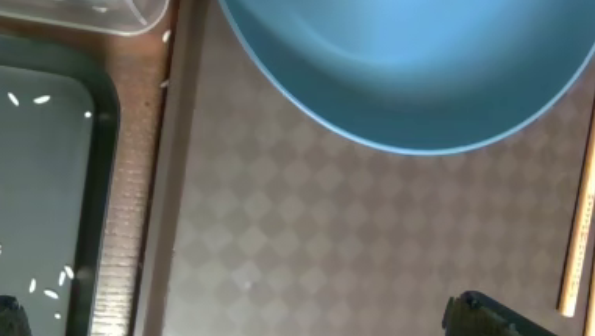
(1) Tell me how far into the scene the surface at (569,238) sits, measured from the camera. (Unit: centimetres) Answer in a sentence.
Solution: The surface at (569,238) has a depth from the camera of 32.7 centimetres.
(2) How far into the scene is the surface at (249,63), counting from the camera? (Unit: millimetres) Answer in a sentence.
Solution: The depth of the surface at (249,63) is 242 millimetres.
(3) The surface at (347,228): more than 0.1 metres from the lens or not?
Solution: Yes.
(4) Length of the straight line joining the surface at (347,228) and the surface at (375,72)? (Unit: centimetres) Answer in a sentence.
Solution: The actual distance between the surface at (347,228) and the surface at (375,72) is close to 8.2 centimetres.
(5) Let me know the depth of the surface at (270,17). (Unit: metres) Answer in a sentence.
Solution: From the lens, the surface at (270,17) is about 0.238 metres away.
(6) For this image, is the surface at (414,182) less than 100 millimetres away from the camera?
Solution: No.
